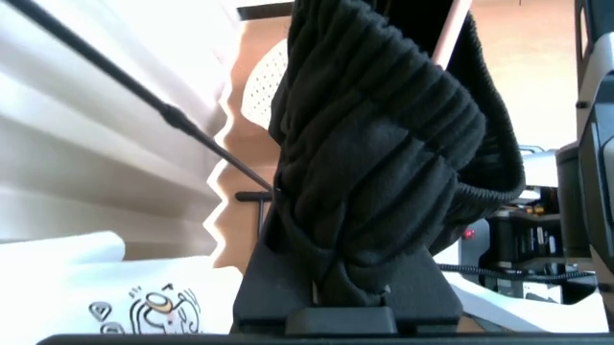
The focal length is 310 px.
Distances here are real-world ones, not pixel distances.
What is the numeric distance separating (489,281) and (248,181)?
3.130ft

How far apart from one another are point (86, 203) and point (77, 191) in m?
0.045

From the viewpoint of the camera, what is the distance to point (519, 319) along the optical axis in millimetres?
842

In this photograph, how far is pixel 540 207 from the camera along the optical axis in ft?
3.177

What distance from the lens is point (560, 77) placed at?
1.250m

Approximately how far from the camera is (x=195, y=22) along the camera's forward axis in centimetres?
117.8

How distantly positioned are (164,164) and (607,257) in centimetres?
105.9

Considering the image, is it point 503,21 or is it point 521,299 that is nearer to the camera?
point 521,299

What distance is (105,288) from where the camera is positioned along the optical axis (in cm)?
50.2

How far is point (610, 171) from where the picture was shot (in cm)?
35.5

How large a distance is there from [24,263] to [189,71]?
86.6 centimetres

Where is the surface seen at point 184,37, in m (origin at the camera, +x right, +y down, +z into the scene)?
(-0.426, -0.475, 1.113)

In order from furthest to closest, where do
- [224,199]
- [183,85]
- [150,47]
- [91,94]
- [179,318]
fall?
[224,199] → [183,85] → [150,47] → [91,94] → [179,318]

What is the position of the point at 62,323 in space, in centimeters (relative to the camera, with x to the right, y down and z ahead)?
(-31.4, 20.1, 40.2)

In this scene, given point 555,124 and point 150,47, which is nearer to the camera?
point 150,47

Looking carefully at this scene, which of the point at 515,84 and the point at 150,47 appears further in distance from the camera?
the point at 515,84

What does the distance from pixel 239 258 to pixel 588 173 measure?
1.155 metres

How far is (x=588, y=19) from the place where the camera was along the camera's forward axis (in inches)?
15.76

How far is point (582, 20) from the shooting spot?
1.379 ft

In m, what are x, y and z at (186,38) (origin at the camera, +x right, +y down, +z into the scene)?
(-0.425, -0.478, 1.127)

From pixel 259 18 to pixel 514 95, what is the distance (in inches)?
48.98

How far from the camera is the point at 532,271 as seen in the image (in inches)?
34.95

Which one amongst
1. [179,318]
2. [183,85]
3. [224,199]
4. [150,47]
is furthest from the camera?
[224,199]
